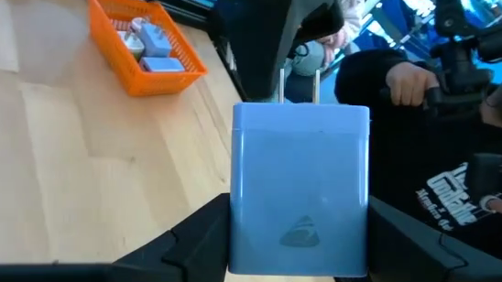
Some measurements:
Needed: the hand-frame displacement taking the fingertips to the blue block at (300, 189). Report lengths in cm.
0.1cm to the right, 1.3cm up and 1.2cm back from the fingertips.
